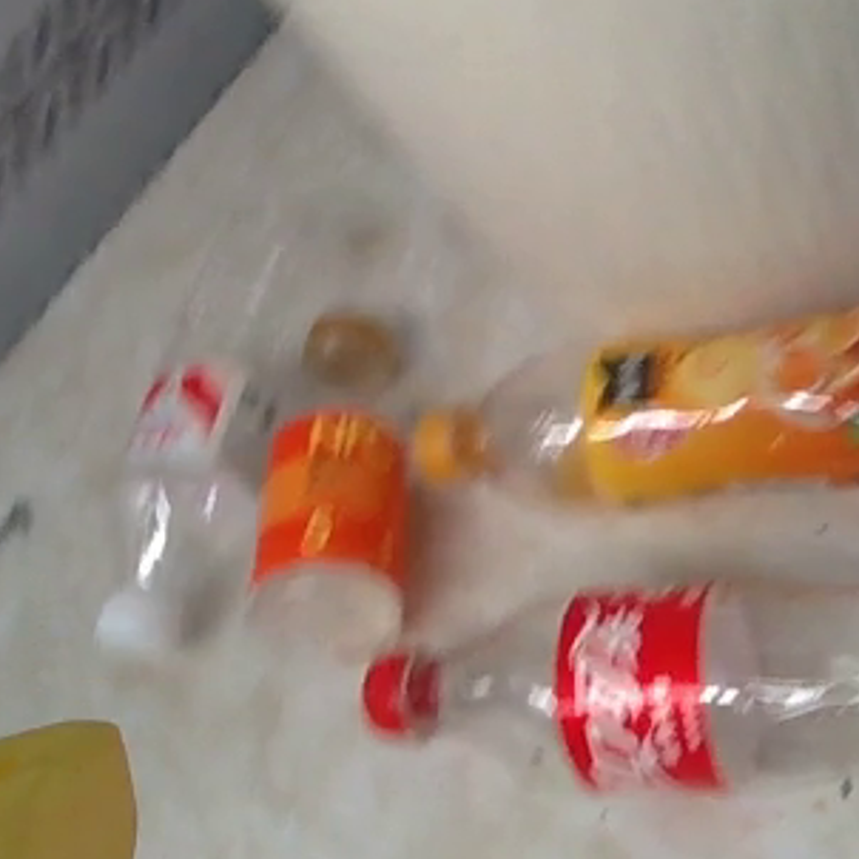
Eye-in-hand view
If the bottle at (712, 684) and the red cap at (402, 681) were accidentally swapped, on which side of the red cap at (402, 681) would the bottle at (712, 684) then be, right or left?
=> left
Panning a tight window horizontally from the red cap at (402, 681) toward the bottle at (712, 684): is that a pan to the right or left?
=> right
